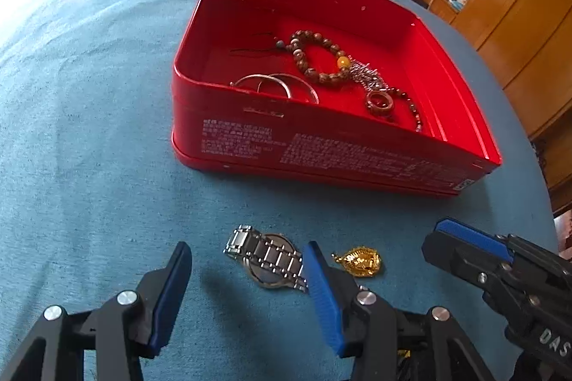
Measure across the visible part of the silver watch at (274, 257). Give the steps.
Real size ≈ 3.0 cm
Opposite edges: (253, 280), (290, 240)
Size in pixels = sqrt((290 - 253)^2 + (280 - 240)^2) = 54 px
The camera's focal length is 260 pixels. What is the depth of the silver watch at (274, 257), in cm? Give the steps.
Distance from the camera = focal length * real size / size in pixels = 260 * 3.0 / 54 = 14.4 cm
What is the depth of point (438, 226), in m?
0.13
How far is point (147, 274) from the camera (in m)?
0.09
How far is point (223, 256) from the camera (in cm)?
13.9
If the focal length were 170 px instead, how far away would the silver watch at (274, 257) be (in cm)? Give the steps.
Distance from the camera = focal length * real size / size in pixels = 170 * 3.0 / 54 = 9.4 cm
